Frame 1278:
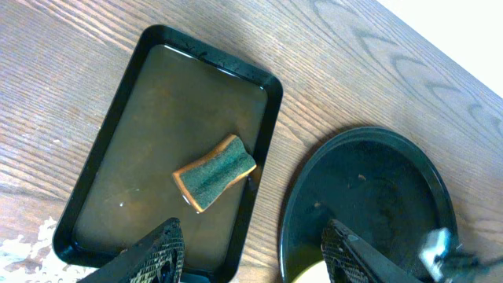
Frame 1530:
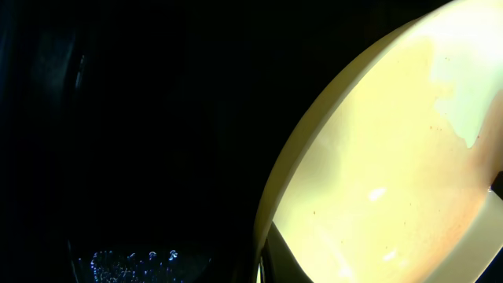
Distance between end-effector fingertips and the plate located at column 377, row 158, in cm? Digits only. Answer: 6.5
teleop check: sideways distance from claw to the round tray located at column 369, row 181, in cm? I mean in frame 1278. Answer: 19.5 to the right
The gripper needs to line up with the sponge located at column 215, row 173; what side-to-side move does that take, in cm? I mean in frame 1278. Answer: 4.6 to the left
